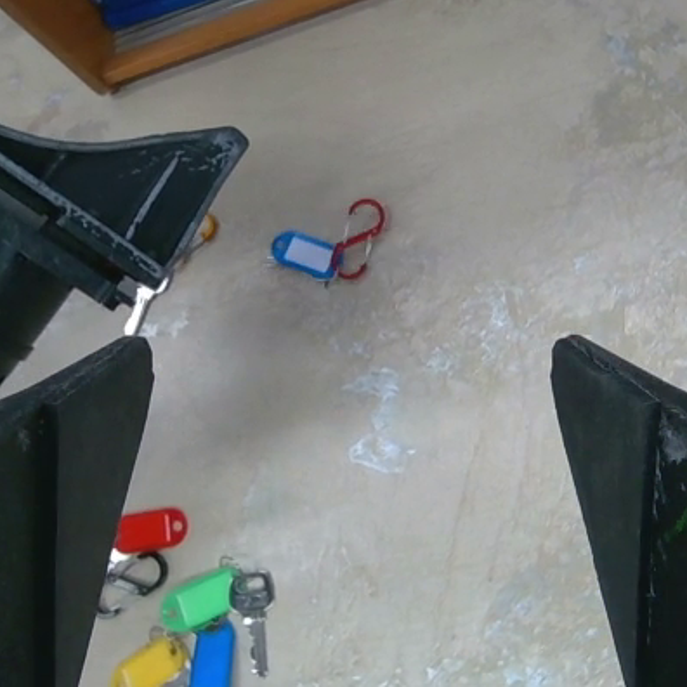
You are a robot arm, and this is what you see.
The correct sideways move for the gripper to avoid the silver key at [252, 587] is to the right.
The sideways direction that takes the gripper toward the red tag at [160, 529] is left.
